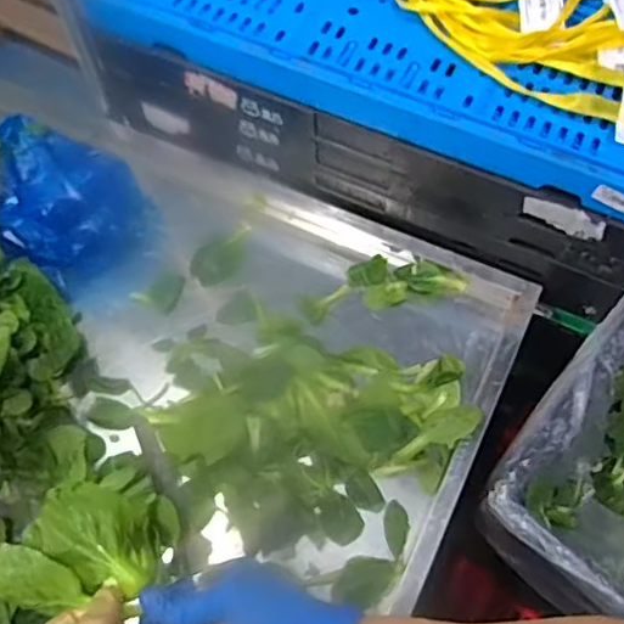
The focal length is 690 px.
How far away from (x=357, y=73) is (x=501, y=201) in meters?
0.174

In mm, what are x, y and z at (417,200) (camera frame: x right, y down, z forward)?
(108, -110, 698)

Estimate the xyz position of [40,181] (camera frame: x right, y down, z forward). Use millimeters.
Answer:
(-256, -121, 683)

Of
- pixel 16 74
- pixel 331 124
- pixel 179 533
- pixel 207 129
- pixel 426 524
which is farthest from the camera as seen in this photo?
pixel 16 74

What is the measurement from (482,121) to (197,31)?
11.06 inches

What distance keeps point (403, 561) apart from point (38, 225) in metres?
0.467

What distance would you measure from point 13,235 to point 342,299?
0.330 metres

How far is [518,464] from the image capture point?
25.00 inches

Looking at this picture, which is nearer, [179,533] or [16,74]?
[179,533]

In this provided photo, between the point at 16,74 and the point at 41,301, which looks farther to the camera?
the point at 16,74

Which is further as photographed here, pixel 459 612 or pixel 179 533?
pixel 459 612

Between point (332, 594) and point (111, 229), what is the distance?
0.430 metres

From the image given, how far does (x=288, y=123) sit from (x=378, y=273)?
0.566ft

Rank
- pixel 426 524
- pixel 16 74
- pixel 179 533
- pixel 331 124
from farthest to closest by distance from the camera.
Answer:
pixel 16 74, pixel 331 124, pixel 426 524, pixel 179 533

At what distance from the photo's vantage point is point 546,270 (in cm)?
68.1

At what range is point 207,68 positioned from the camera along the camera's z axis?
682 millimetres

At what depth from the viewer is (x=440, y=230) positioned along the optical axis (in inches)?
28.11

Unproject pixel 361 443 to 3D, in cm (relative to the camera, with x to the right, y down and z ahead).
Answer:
(4.9, 12.5, 64.4)

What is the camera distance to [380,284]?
718 millimetres

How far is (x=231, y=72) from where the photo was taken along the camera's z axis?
0.676 meters

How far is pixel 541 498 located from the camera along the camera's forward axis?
2.183ft

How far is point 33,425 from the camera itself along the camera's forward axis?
66.8 cm

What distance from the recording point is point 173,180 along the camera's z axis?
87.7 cm
